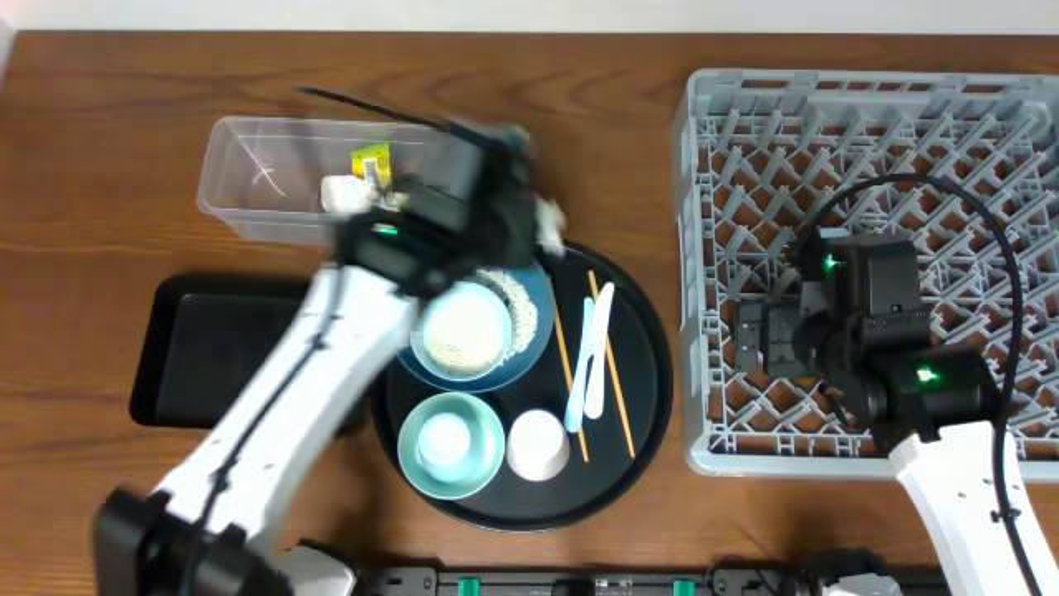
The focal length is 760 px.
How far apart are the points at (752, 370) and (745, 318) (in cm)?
5.1
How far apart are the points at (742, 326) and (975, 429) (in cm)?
23.4
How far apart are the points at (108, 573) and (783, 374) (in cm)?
53.3
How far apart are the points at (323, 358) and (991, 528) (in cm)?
41.2
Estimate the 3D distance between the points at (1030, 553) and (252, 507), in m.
0.443
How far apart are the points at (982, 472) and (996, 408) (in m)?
0.046
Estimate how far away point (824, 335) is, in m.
0.619
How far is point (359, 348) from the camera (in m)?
0.474
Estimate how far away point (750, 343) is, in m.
0.688
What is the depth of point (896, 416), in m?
0.493
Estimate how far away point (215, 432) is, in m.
0.432
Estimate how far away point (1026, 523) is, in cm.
44.8
